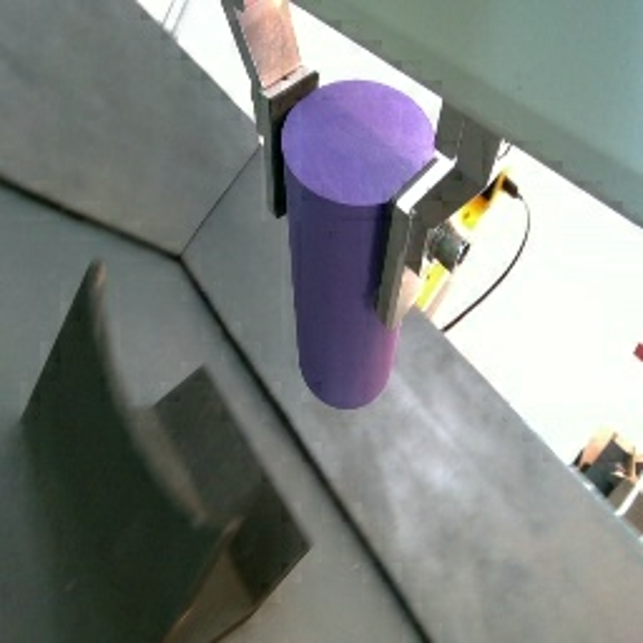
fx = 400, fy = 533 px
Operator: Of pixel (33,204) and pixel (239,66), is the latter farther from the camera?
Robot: Yep.
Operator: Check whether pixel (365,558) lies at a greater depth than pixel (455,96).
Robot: Yep.
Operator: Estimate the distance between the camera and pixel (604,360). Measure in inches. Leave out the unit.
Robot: 17.5
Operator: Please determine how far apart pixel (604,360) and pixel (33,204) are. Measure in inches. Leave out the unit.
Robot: 23.5
